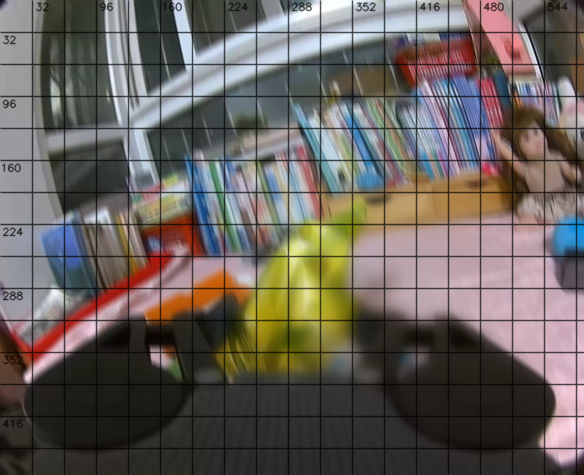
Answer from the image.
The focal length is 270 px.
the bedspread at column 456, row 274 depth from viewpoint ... 13 inches
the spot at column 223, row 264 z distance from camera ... 26 inches
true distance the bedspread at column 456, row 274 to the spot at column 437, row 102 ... 16 inches
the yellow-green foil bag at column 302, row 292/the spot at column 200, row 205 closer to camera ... the yellow-green foil bag at column 302, row 292
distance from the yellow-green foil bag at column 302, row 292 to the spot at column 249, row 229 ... 26 inches
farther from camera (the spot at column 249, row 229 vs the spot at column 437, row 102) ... the spot at column 249, row 229
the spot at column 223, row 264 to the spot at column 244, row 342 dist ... 23 inches
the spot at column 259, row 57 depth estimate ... 29 inches
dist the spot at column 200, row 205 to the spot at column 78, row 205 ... 20 inches
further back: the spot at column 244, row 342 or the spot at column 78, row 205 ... the spot at column 78, row 205
